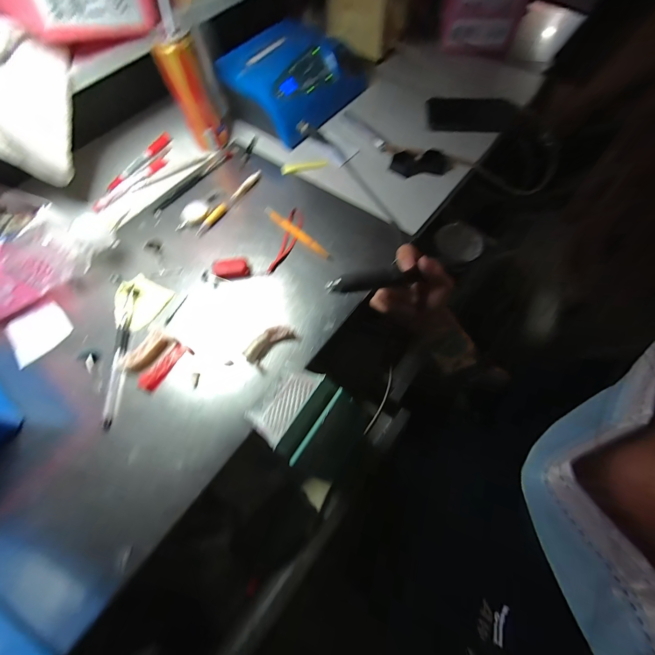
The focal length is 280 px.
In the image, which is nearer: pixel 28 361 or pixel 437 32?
pixel 28 361

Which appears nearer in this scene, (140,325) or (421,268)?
(421,268)

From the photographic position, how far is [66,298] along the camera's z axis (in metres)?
0.38

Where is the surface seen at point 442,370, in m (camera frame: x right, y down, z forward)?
(0.168, 0.063, 0.414)

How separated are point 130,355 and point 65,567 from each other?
22.3cm

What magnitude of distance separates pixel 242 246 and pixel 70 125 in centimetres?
25.2

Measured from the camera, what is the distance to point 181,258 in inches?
15.44

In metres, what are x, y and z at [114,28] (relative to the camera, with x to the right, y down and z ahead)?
(-0.266, -0.373, 0.352)

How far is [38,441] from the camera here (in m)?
0.31

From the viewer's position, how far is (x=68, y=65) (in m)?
0.35

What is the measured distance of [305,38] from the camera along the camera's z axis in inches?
20.29

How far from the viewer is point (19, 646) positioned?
0.728ft

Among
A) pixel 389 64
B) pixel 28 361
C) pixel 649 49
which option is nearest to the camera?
pixel 28 361

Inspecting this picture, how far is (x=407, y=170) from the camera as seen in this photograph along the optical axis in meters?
0.44

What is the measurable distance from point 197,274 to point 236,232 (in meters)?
0.08

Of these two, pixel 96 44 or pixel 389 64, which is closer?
pixel 96 44

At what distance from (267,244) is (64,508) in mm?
362

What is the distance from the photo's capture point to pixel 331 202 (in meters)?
0.44

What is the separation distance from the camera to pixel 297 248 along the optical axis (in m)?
0.39

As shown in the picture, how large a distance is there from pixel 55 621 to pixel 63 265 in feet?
1.20

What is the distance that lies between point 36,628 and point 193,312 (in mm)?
308

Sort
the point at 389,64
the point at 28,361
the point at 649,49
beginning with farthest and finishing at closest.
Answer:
the point at 389,64, the point at 649,49, the point at 28,361

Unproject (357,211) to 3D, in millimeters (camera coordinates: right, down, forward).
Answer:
(46, -176, 430)
